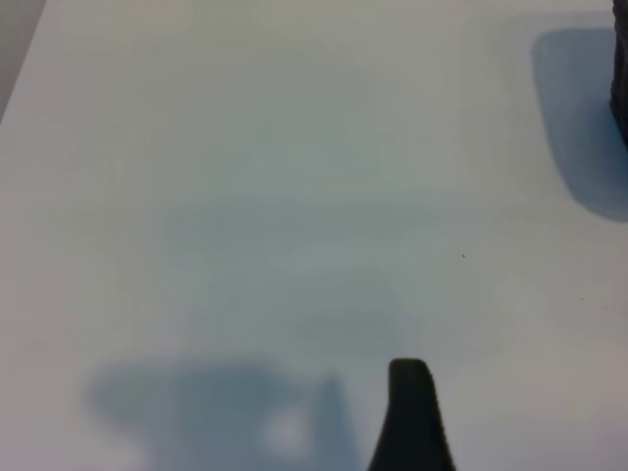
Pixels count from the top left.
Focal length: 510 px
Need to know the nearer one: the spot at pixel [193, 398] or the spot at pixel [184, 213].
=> The spot at pixel [193, 398] is nearer the lens.
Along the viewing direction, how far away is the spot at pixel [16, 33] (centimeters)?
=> It's 31.2 cm away.
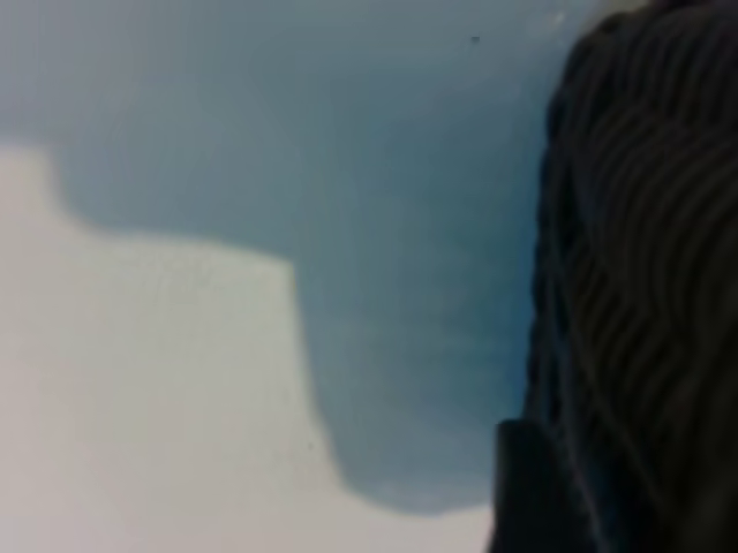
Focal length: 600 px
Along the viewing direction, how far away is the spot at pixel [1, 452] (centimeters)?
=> It's 15.9 cm away.
